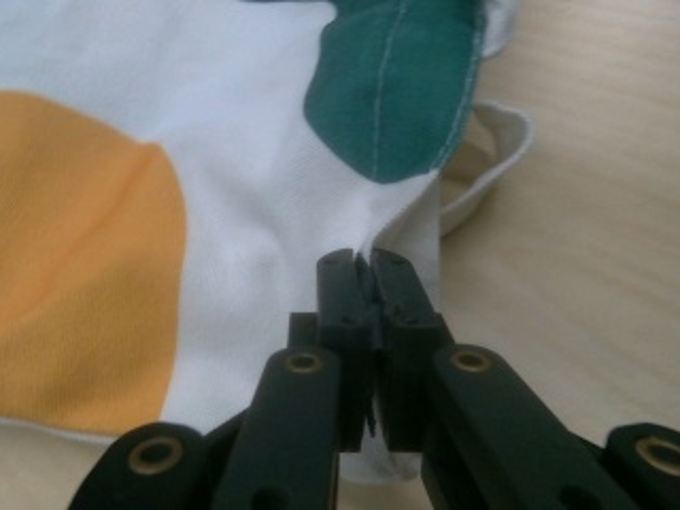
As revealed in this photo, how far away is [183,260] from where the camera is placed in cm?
15.7

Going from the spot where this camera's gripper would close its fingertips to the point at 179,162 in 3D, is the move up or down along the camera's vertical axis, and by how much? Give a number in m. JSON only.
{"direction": "up", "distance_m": 0.043}

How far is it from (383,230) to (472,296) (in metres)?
0.046

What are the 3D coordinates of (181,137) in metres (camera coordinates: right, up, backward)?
(-0.065, 0.048, -0.185)

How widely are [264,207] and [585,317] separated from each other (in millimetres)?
106

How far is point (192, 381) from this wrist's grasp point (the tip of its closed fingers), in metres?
0.058

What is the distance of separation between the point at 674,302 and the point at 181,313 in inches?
5.73

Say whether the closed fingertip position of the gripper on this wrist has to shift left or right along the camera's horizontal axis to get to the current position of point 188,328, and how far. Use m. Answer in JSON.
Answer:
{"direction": "left", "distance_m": 0.050}

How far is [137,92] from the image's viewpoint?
20.3cm

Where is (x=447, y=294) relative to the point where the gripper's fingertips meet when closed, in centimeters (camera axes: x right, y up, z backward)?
(3.1, -0.6, -3.5)

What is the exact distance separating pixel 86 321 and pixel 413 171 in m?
0.109

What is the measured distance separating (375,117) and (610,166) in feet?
0.260

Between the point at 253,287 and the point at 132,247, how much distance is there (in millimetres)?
50

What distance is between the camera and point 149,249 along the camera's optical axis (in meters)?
0.158

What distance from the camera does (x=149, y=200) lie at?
0.170m

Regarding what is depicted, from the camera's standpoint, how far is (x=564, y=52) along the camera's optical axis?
0.178 m

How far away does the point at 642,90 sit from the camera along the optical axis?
0.540 feet

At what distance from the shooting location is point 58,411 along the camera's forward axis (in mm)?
128

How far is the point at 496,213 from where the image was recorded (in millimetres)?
155

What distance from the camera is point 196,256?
15.7cm

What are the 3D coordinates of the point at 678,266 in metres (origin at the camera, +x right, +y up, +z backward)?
(0.098, -0.003, -0.139)

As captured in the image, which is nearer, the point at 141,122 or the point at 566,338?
the point at 566,338

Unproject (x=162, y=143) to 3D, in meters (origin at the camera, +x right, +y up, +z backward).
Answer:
(-0.073, 0.046, -0.185)

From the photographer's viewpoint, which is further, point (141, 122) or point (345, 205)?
point (141, 122)
